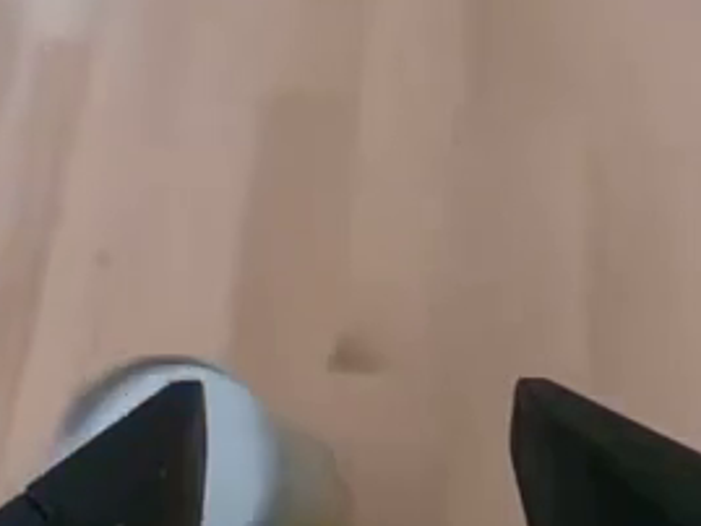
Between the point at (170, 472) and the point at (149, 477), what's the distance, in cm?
0.6 centimeters
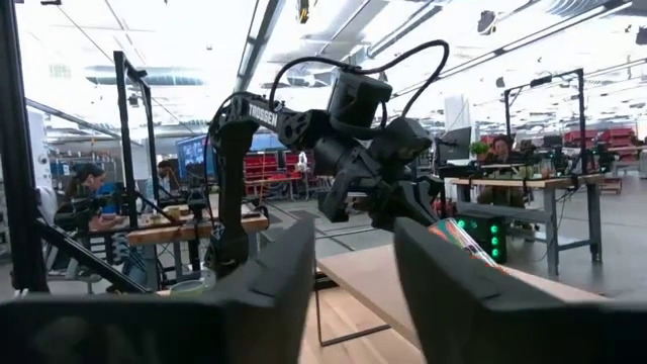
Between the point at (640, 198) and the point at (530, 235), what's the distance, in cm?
270.8 centimeters
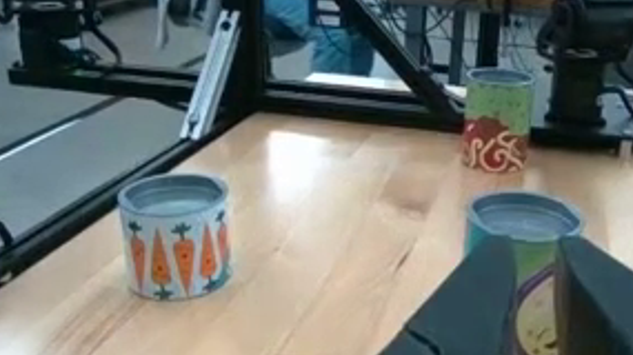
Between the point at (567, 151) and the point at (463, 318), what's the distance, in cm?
66.9 centimeters
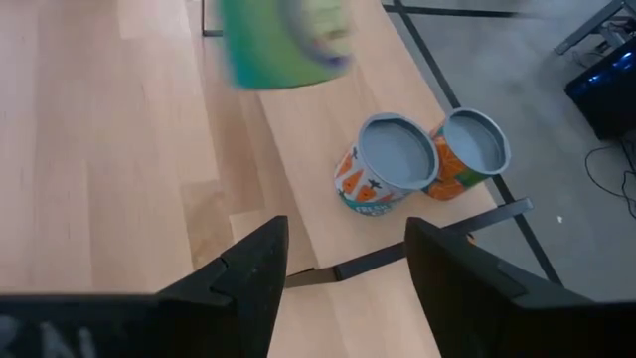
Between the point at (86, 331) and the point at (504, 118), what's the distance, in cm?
234.1 centimeters
